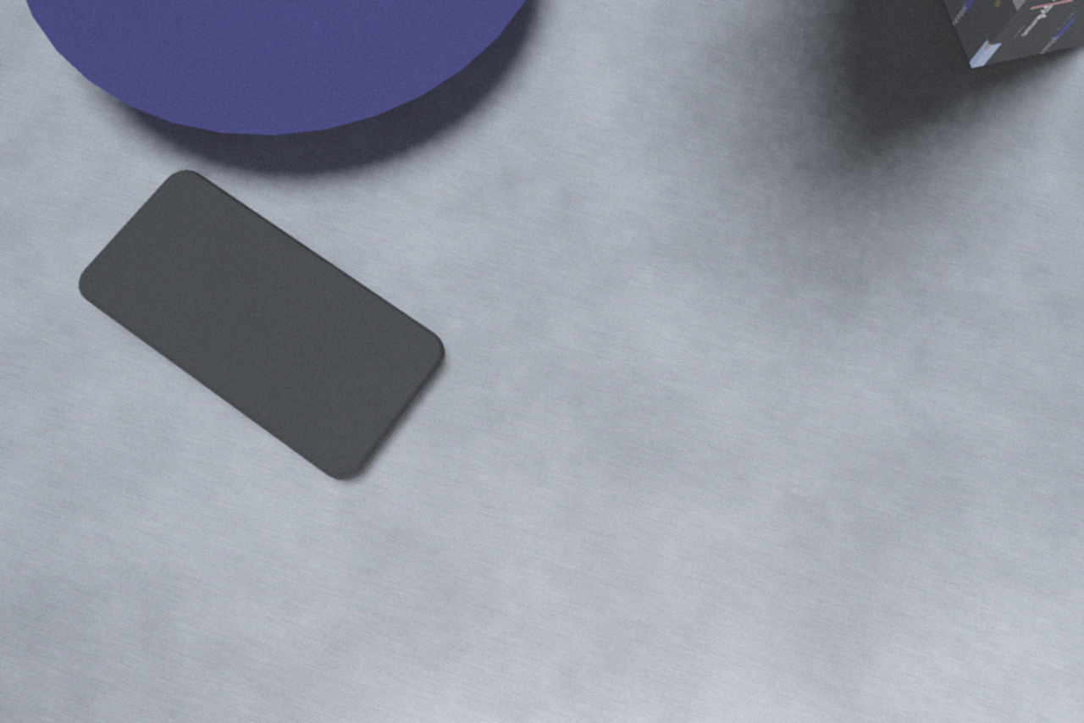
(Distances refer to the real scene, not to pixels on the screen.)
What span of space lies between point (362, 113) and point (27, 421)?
19.3 centimetres

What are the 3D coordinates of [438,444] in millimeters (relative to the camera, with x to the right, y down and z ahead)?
(-44, 35, 364)

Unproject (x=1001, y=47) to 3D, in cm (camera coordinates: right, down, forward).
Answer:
(21.5, -14.7, 40.4)

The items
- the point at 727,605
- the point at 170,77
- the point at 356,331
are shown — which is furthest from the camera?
the point at 170,77

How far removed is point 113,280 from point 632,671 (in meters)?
0.274

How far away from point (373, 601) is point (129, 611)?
0.097m

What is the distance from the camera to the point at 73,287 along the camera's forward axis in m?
0.383

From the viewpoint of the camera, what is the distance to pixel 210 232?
382 mm

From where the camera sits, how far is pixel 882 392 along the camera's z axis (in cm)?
37.2

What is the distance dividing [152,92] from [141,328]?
10.7 cm

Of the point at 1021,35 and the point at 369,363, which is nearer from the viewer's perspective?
the point at 369,363

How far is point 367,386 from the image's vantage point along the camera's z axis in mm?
363

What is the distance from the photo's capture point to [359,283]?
37.7 centimetres

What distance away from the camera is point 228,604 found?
0.346 m

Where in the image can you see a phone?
[264,322]

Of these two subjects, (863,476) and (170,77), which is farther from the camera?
(170,77)

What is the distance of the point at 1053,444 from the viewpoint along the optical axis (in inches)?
14.40

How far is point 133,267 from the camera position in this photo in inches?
14.83
